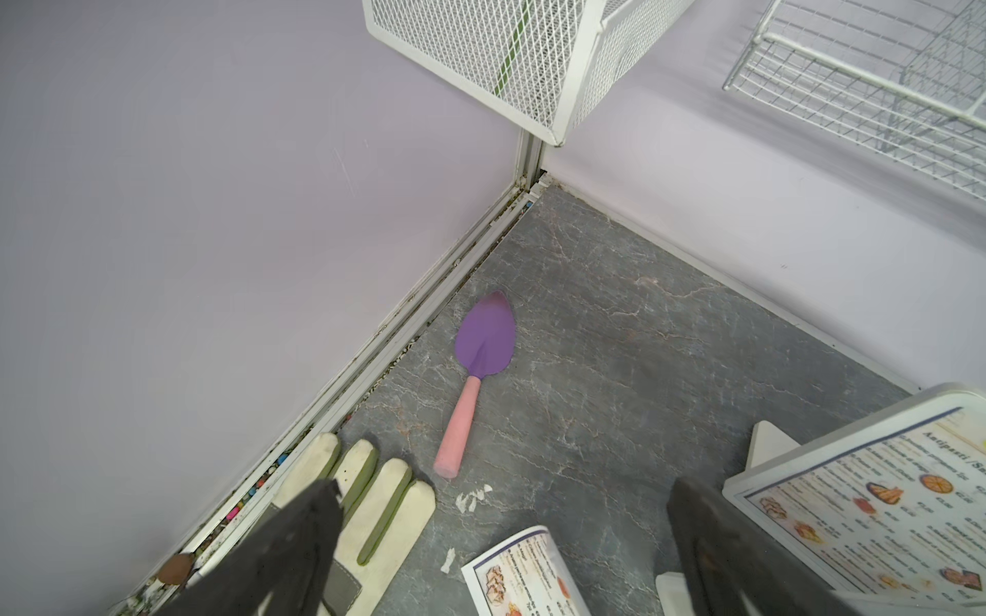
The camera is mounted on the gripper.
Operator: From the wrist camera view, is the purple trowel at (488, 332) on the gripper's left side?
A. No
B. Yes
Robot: B
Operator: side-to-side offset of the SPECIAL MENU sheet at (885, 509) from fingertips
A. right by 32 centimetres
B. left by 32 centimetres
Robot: A
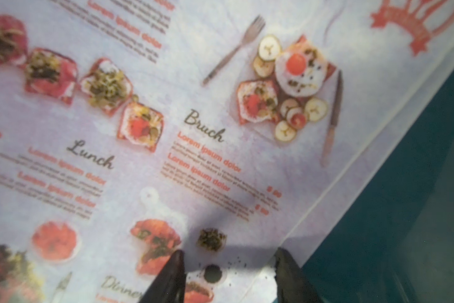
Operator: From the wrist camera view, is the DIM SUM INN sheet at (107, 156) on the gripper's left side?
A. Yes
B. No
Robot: A
